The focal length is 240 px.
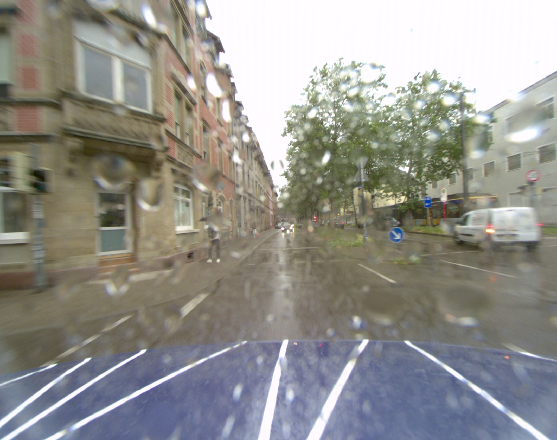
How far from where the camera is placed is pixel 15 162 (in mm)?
5361

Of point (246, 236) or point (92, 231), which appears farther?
point (246, 236)

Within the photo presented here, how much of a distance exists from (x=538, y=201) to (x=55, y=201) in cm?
3335

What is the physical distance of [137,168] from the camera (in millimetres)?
7438

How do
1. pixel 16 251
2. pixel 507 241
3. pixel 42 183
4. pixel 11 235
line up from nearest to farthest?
pixel 42 183 < pixel 16 251 < pixel 11 235 < pixel 507 241

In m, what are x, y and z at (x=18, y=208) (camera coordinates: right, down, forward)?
(-7.36, -0.31, 6.96)

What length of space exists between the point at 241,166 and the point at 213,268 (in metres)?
14.6

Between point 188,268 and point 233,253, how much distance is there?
14.7ft

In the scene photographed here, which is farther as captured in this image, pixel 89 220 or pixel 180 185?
pixel 180 185

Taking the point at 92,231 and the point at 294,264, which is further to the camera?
the point at 294,264

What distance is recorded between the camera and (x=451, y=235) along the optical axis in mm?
16183

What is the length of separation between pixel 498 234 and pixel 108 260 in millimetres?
13682

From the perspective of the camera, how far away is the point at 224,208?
16289mm

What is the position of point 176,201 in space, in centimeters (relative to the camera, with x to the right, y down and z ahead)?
(-399, -72, 942)

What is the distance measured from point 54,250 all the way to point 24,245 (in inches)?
26.1

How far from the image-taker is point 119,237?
7671 mm

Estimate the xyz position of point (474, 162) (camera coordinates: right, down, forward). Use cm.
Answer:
(2423, -712, 2846)

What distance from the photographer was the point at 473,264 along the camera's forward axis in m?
10.7

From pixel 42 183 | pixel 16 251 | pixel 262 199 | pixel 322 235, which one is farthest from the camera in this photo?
pixel 262 199

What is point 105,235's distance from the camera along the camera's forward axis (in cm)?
742

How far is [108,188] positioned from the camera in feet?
24.6

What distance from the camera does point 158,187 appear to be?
7.84 metres

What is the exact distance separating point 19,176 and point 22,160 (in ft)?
3.39
